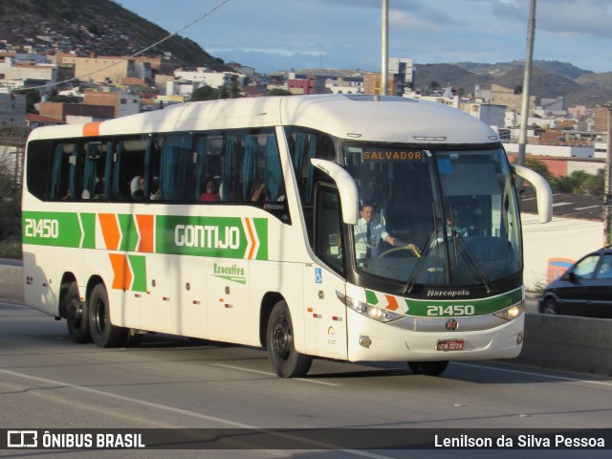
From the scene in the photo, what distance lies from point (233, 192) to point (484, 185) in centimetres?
356

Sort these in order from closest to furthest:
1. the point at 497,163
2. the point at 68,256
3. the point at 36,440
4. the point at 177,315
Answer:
the point at 36,440 → the point at 497,163 → the point at 177,315 → the point at 68,256

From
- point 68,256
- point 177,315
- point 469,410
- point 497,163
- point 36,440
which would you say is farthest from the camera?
point 68,256

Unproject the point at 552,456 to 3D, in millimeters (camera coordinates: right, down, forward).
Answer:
(2046, 1887, 8898)

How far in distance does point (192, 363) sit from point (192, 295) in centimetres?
101

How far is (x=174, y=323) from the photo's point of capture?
16219 millimetres

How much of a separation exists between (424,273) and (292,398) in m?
2.11

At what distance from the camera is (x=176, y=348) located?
18.2 m

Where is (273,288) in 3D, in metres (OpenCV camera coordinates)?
(-0.41, 0.76, 13.80)

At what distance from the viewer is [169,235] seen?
16.2 metres

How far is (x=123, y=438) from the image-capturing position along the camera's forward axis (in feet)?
30.7

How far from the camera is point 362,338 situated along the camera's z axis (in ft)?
40.4

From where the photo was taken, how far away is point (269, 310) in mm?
14188

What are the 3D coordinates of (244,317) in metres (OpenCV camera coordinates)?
(-0.83, 1.20, 14.48)

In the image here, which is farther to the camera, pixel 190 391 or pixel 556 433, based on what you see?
pixel 190 391

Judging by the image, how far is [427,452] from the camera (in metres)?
8.94

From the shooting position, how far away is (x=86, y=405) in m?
11.1

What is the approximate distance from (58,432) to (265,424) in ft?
6.28

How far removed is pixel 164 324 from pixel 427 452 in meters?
8.14

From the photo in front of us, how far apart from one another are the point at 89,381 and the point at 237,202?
313 centimetres

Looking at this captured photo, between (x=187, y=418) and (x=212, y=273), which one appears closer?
(x=187, y=418)

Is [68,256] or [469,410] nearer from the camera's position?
[469,410]

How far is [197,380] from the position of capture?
13.6m
